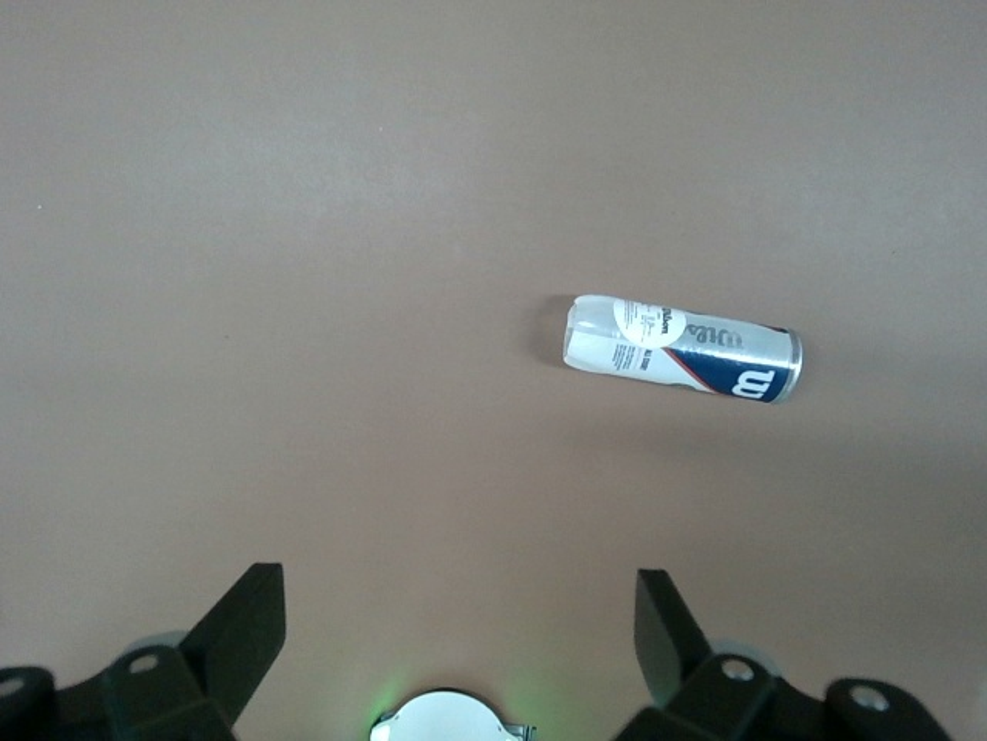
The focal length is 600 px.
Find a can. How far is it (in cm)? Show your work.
Position in the image: (622, 338)
Opposite edges: (566, 328), (800, 369)
Span in pixels = √((800 - 566)² + (369 - 328)²) = 238 px
Physical span ≈ 22.2 cm
Distance = focal length × physical span / span in pixels = 600 × 22.2 / 238 = 56.0 cm
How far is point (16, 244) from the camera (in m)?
0.626
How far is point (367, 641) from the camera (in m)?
0.717
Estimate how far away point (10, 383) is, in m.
0.660
